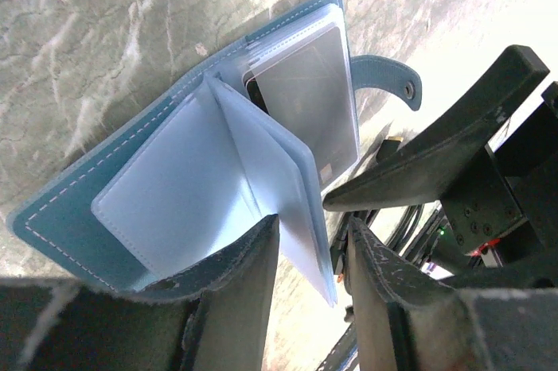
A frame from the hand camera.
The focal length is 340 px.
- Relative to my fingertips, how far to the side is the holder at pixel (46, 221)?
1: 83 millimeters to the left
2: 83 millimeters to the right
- 1
